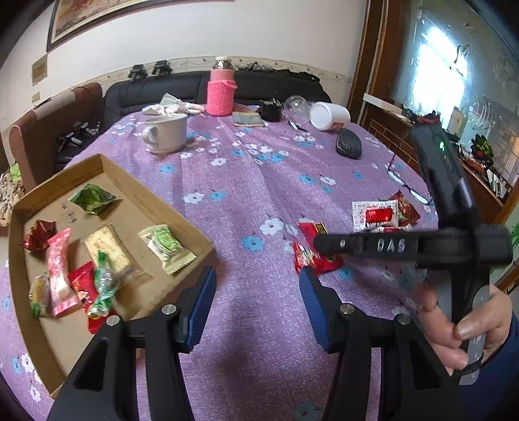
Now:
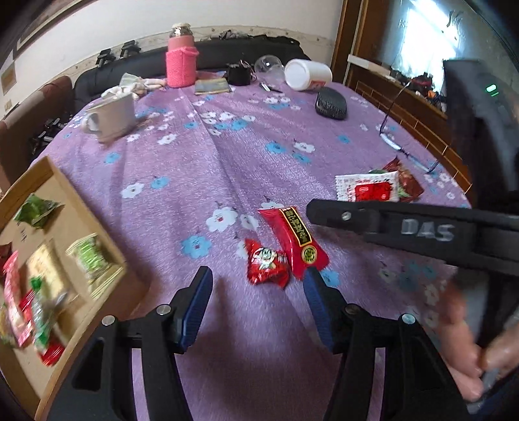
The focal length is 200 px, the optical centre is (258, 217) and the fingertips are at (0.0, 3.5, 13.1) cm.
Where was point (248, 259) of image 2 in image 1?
[294, 253]
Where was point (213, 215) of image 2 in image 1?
[265, 223]
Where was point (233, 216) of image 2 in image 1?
[280, 224]
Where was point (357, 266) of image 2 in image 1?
[365, 266]
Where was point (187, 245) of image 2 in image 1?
[246, 242]
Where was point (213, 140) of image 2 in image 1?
[259, 168]
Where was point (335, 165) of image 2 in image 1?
[351, 195]
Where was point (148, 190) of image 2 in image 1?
[208, 200]
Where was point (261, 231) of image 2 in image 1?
[299, 237]
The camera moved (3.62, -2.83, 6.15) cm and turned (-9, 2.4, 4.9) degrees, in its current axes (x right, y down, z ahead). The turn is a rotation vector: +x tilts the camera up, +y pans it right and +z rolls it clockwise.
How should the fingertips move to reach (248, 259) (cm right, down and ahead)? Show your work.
Same point in image 1: (294, 253)
Lens distortion: small
Without the rotation = (294, 253) rotated by (9, -2.4, -4.9) degrees = (286, 218)
Parallax in y = 218 - 259 = -41 px
Pixels from centre = 218 - 217 = 1 px
Depth = (focal length × move down - pixels from centre × move ahead) / parallax = (200 × (-2.83) - 1 × 6.15) / (-41) = (-566 - 6.15) / (-41) = -572.15 / (-41) = 14.0 cm
Right of the camera = (x - centre x) × depth / focal length = (248 - 258) × 14.0 / 200 = -0.7 cm
Down from the camera = (y - centre y) × depth / focal length = (259 - 217) × 14.0 / 200 = 2.9 cm
Offset = (right, down, depth) - fingertips = (-0.7, 2.9, 14.0) - (0.0, 3.5, 13.1) = (-0.7, -0.6, 0.9) cm
If I closed now, would that point be between the fingertips? maybe
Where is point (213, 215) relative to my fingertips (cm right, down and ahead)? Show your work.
Same point in image 1: (265, 223)
Lens distortion: small
Without the rotation = (265, 223) rotated by (9, -2.4, -4.9) degrees = (256, 191)
Parallax in x = 256 - 213 = 43 px
Pixels from centre = 256 - 258 = -2 px
Depth = (focal length × move right - pixels from centre × move ahead) / parallax = (200 × 3.62 - (-2) × 6.15) / 43 = (724 - (-12.3)) / 43 = 736.3 / 43 = 17.1 cm
Right of the camera = (x - centre x) × depth / focal length = (213 - 258) × 17.1 / 200 = -3.8 cm
Down from the camera = (y - centre y) × depth / focal length = (215 - 217) × 17.1 / 200 = -0.2 cm
Offset = (right, down, depth) - fingertips = (-3.8, -0.2, 17.1) - (0.0, 3.5, 13.1) = (-3.8, -3.7, 4.0) cm
If I closed now, would that point be between the fingertips? no
